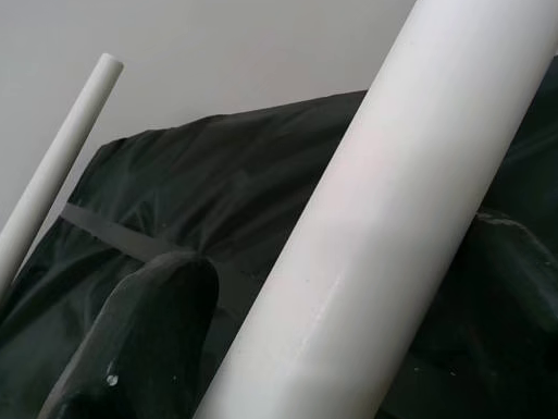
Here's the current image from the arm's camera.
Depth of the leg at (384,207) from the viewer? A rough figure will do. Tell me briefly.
The depth is 80 millimetres.
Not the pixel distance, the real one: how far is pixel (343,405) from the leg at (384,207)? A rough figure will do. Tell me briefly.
It comes to 35 millimetres.
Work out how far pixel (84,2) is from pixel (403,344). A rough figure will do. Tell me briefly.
541 millimetres or so.
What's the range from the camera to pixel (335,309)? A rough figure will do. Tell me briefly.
Around 76 millimetres.
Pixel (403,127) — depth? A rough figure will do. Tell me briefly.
83 millimetres or so.
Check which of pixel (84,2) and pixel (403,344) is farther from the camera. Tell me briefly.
Pixel (84,2) is farther.
